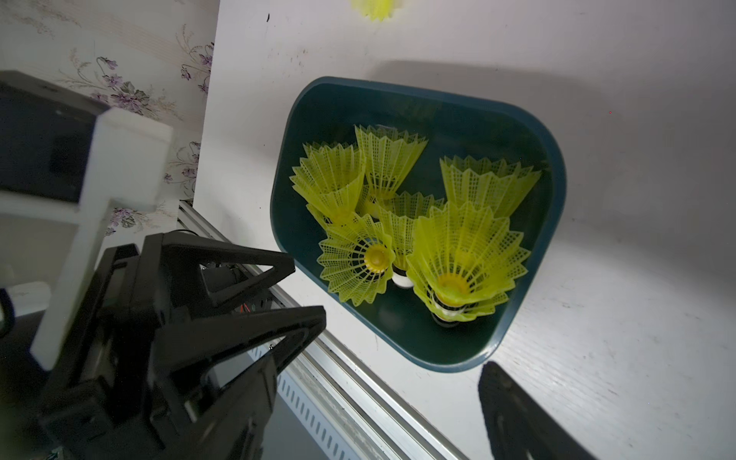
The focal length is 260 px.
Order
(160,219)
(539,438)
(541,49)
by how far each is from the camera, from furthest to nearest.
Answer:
(160,219) > (541,49) > (539,438)

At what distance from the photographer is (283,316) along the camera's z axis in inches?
5.33

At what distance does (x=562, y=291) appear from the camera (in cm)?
18.0

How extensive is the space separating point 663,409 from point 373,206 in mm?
221

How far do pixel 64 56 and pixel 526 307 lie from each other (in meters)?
0.74

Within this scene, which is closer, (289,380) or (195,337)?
(195,337)

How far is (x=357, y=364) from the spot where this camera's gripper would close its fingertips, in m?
0.21

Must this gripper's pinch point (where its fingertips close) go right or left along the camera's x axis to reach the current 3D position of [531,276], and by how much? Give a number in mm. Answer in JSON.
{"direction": "right", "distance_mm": 86}

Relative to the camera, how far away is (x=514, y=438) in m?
0.07

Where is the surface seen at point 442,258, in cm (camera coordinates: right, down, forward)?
(5.0, 1.8, 17.2)

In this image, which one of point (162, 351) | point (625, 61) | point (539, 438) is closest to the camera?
point (539, 438)

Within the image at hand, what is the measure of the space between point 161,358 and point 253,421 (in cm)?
4.4

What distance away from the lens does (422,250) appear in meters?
0.17

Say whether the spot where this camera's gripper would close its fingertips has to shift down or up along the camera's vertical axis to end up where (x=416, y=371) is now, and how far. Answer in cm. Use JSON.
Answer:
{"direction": "down", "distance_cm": 7.7}

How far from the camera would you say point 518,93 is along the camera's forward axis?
194 mm

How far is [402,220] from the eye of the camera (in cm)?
18.8

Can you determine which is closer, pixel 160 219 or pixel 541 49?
pixel 541 49

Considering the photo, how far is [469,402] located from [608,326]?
117 mm

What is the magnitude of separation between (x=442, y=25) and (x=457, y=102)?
11.9 centimetres

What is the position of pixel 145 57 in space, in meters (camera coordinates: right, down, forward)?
(-0.427, -0.304, 0.491)

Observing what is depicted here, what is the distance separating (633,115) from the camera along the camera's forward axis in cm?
15.8

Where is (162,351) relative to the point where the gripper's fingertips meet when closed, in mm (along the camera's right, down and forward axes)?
(-79, -7, 2)

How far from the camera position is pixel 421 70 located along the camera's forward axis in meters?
0.24

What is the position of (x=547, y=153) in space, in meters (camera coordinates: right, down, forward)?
(0.091, -0.036, 0.131)

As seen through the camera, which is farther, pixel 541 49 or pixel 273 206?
pixel 273 206

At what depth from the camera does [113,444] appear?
99mm

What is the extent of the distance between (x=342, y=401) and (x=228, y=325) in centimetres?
23.8
